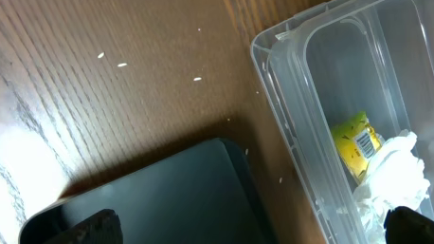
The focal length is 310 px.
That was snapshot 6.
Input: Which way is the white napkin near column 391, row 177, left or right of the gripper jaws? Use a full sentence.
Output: Relative to the gripper, the white napkin near column 391, row 177 is on the right.
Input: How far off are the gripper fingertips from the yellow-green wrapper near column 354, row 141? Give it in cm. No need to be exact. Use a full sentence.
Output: The yellow-green wrapper near column 354, row 141 is located 24 cm from the end effector's fingertips.
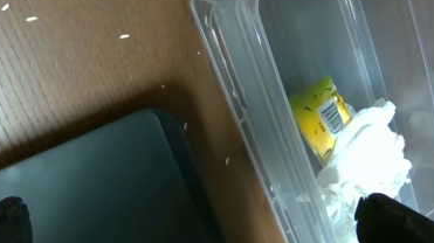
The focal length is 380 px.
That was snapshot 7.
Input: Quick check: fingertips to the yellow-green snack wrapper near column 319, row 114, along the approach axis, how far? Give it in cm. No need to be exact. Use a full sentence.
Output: The approach depth from the fingertips to the yellow-green snack wrapper near column 319, row 114 is about 20 cm.
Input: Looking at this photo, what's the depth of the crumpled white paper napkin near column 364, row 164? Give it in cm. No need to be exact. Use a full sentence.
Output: The crumpled white paper napkin near column 364, row 164 has a depth from the camera of 31 cm.
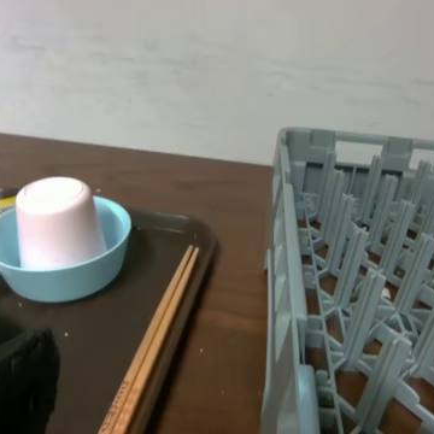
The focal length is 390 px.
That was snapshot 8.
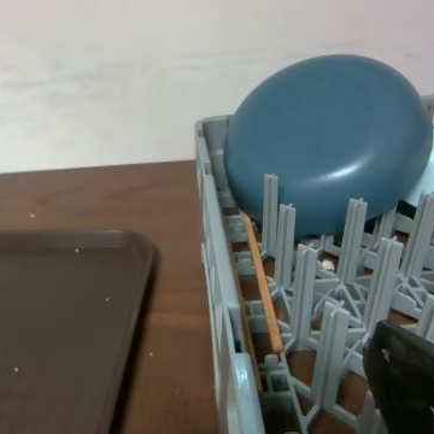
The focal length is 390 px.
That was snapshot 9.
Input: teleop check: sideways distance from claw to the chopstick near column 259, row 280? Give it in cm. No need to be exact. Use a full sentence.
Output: The left/right displacement of the chopstick near column 259, row 280 relative to the tool tip is 8 cm to the right.
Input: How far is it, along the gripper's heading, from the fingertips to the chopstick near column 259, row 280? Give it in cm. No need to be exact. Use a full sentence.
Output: Measured along the approach axis, the fingertips are short of the chopstick near column 259, row 280 by 21 cm.
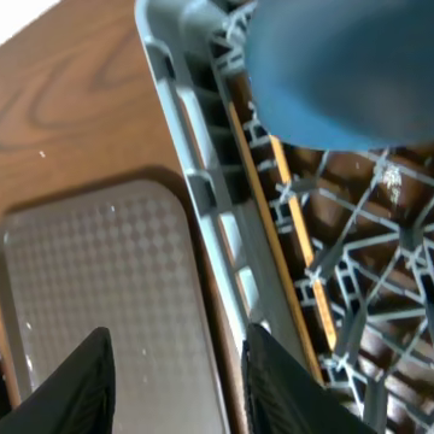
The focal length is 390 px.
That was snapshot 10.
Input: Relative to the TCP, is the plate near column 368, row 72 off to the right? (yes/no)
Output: Yes.
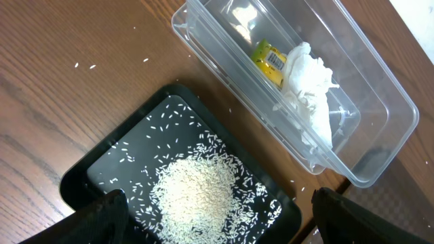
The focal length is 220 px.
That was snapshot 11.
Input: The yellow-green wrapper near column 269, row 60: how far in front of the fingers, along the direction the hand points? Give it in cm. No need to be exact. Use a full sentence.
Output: Depth-wise, along the approach, the yellow-green wrapper near column 269, row 60 lies in front of the fingers by 24 cm.
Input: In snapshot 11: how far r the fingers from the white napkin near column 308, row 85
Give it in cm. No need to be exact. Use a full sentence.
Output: Measured at the fingertips, my distance to the white napkin near column 308, row 85 is 26 cm.
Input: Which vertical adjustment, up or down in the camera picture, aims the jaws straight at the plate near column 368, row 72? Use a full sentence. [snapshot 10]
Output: For the fingers to point right at the plate near column 368, row 72, the wrist-cam view says move up.
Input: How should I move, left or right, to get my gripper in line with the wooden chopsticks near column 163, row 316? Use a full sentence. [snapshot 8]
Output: Measured against the claw, the wooden chopsticks near column 163, row 316 lie left.
